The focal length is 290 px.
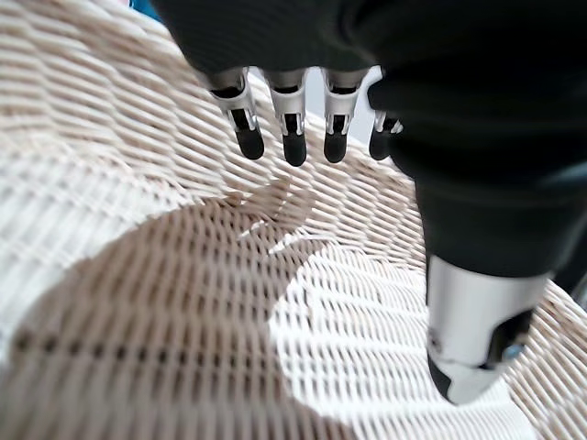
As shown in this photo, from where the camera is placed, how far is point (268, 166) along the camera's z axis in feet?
0.560

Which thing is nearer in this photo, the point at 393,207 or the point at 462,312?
the point at 462,312

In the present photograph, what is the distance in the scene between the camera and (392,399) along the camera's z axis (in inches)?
5.15

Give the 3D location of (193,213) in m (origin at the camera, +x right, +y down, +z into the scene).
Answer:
(-0.055, -0.012, 0.150)

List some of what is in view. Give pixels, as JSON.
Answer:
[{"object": "bare weave", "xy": [138, 276]}]

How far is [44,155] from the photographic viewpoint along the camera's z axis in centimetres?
12.3

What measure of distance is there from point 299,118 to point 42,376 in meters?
0.123

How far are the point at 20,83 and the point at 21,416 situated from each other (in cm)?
12.9

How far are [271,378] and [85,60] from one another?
15.6cm

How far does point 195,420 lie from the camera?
0.085 m

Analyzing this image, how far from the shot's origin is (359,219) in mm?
208

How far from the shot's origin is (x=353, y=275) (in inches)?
7.46

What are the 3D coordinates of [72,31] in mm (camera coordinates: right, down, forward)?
(-96, -87, 120)

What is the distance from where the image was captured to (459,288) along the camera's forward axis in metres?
0.061

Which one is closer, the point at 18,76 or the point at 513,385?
the point at 18,76

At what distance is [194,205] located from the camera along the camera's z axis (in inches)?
6.09

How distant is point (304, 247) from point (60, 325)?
0.125 meters

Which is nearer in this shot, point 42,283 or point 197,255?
point 42,283
